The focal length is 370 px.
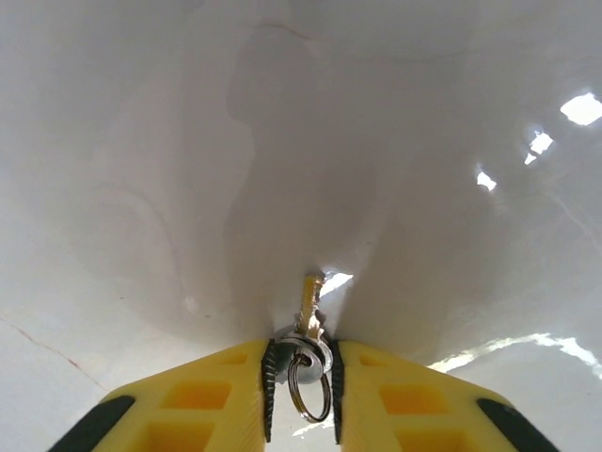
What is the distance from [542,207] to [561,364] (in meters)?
0.041

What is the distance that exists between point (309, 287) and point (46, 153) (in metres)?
0.063

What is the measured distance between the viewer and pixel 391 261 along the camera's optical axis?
77 millimetres

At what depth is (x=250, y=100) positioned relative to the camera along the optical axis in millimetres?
65

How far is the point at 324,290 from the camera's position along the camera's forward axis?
0.083 metres

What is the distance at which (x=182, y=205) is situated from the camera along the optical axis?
0.256 feet

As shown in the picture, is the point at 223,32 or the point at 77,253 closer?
the point at 223,32

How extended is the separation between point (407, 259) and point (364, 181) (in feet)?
0.064

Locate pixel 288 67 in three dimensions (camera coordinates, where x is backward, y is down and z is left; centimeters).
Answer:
(-6.2, -2.6, 0.2)

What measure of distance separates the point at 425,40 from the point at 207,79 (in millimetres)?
37

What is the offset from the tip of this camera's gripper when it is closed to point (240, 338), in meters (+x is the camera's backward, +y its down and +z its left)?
(-0.001, -0.005, 0.016)

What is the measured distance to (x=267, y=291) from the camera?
3.37 inches

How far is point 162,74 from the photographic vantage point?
2.57 inches

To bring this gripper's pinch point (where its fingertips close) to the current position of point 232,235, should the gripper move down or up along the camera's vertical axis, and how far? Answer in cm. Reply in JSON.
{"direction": "up", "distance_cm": 3.2}

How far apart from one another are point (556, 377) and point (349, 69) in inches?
3.27

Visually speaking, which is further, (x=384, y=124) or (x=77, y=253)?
(x=77, y=253)

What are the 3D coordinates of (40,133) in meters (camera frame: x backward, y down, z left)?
(-0.075, -0.019, 0.053)

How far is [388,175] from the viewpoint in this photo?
68 mm

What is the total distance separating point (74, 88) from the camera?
0.069 metres

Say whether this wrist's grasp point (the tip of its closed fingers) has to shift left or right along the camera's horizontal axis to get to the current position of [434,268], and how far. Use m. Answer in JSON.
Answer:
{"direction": "right", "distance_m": 0.026}

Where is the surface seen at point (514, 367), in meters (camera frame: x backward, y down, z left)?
(-0.086, 0.033, -0.050)

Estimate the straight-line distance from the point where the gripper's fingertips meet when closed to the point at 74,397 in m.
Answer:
0.083

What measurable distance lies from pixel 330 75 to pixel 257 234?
0.035 m

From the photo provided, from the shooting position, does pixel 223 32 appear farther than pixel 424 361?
No

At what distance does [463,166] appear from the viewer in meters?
0.065
